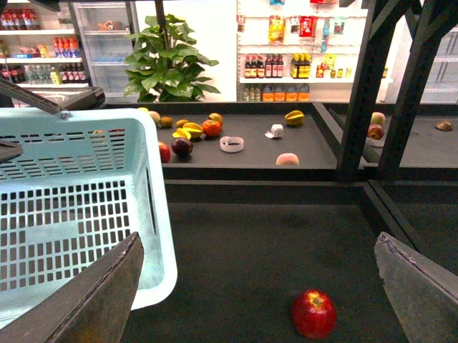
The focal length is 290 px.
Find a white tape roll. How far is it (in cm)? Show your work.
Location: (230, 143)
Edges: (220, 145), (244, 145)
Span in pixels = 244 − 220 = 24 px
Real span ≈ 10.1 cm
Depth = focal length × real span / span in pixels = 290 × 10.1 / 24 = 122.0 cm
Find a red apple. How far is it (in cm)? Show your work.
Location: (314, 313)
Edges: (294, 324), (333, 304)
Span in pixels = √((333 − 294)² + (324 − 304)²) = 44 px
Real span ≈ 7.8 cm
Depth = focal length × real span / span in pixels = 290 × 7.8 / 44 = 51.4 cm
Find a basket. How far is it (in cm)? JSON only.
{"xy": [72, 194], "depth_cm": 53.5}
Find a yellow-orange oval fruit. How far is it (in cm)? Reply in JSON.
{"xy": [192, 130], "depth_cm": 126.0}
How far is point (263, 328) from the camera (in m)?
0.522
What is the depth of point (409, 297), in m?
0.082
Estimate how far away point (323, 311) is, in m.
0.484
